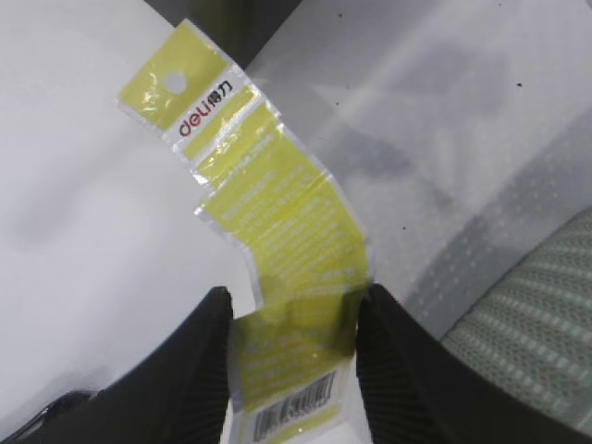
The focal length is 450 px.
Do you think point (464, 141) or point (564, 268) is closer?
point (564, 268)

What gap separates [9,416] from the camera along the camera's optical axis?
0.629 ft

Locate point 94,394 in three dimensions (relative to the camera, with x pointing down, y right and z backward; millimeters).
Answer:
(81, -86, -195)

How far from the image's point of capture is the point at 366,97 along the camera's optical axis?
0.201m

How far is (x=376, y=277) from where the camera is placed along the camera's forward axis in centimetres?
21.1

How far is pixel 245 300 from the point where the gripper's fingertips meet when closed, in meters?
0.085

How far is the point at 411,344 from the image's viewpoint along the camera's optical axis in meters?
0.086

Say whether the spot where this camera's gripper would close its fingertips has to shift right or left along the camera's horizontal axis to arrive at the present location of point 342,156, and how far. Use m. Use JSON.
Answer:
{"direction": "right", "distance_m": 0.021}

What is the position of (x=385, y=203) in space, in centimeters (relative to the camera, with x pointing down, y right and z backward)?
(-0.1, 4.0, -20.8)

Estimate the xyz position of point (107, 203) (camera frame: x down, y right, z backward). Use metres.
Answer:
(0.000, -0.078, -0.189)

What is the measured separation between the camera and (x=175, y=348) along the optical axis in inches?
3.40

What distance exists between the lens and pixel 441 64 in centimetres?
20.5

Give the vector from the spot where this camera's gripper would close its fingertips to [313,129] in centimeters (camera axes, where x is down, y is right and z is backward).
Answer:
(-5.8, 0.8, -7.8)

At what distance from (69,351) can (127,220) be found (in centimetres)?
6.1

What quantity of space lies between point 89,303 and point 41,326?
0.069 feet

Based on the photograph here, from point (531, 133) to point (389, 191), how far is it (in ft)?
0.240

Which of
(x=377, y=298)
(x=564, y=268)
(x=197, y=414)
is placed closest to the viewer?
(x=197, y=414)

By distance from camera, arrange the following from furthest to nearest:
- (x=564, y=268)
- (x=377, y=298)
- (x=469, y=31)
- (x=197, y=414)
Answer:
1. (x=469, y=31)
2. (x=564, y=268)
3. (x=377, y=298)
4. (x=197, y=414)

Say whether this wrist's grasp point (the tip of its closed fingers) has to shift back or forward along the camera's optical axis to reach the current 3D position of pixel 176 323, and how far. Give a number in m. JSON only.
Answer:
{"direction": "forward", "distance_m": 0.078}

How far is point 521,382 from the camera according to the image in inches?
6.05

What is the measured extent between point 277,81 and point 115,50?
0.066 meters

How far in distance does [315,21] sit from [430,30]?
0.052m

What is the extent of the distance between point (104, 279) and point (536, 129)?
206mm

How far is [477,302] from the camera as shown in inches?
8.60

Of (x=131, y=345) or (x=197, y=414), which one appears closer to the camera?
(x=197, y=414)

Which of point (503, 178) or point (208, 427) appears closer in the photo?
point (208, 427)

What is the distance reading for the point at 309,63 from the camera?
19.6 centimetres
